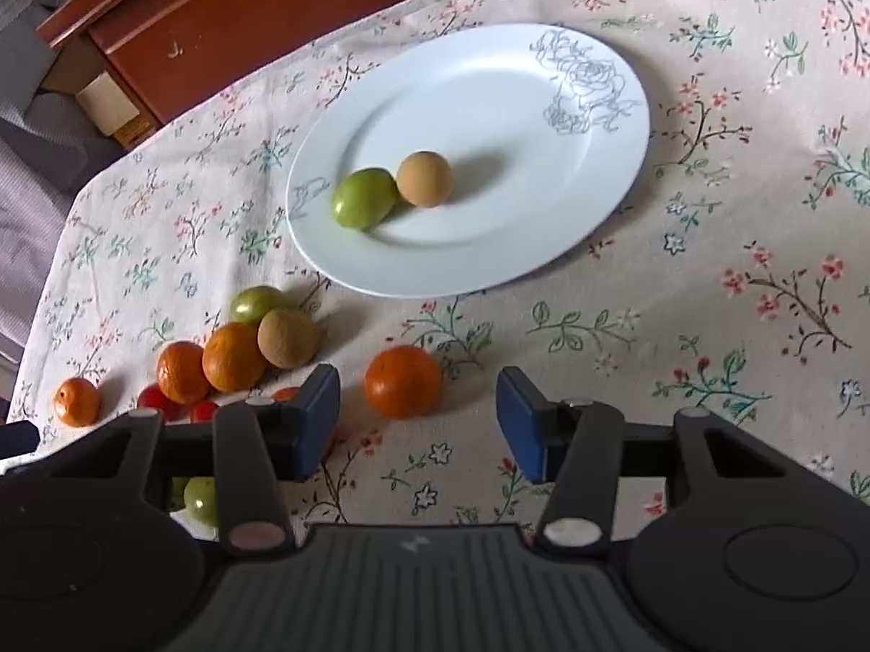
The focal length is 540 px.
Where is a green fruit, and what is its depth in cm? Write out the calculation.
Position in the image: (362, 201)
Opposite edges: (339, 223), (389, 173)
Size in the image = sqrt((389 - 339)^2 + (223 - 173)^2) = 71 px
Physical size: about 3.6 cm
Depth = focal length * physical size / size in the image = 540 * 3.6 / 71 = 27.4 cm
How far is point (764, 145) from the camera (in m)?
0.219
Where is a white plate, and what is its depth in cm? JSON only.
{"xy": [538, 117], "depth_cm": 28.5}
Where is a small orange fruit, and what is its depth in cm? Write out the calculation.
Position in the image: (403, 377)
Opposite edges: (363, 382), (442, 382)
Size in the image = 442 - 363 = 79 px
Physical size: about 3.1 cm
Depth = focal length * physical size / size in the image = 540 * 3.1 / 79 = 21.2 cm
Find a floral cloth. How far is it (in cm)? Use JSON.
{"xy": [795, 269], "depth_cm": 17.9}
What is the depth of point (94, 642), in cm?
3.4
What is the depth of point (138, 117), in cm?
59.4
